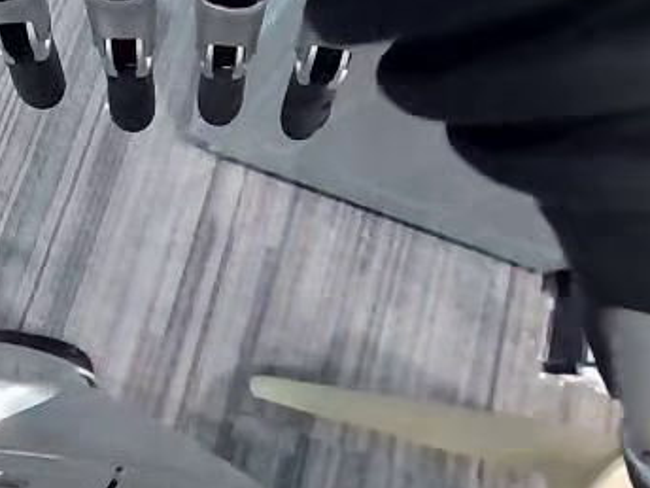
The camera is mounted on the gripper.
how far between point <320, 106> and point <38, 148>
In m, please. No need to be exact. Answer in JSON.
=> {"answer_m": 0.53}
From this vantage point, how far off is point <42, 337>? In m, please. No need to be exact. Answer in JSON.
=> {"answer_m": 0.54}
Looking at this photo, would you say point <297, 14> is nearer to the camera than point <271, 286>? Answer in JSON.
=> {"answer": true}
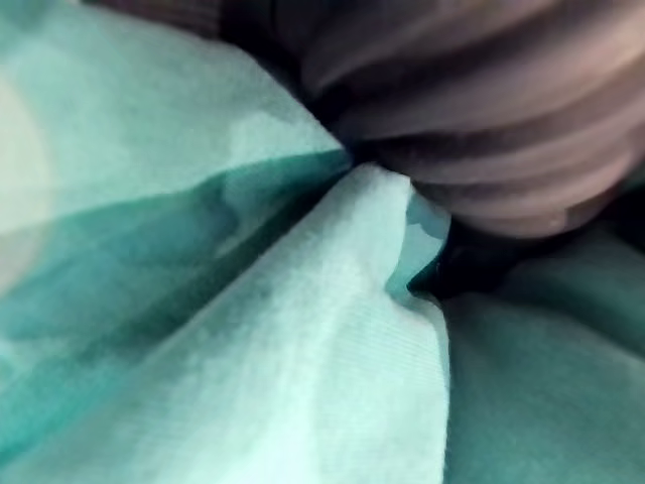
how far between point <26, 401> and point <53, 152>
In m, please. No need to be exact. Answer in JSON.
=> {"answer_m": 0.03}
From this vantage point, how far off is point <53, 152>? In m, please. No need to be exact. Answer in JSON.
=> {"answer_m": 0.04}
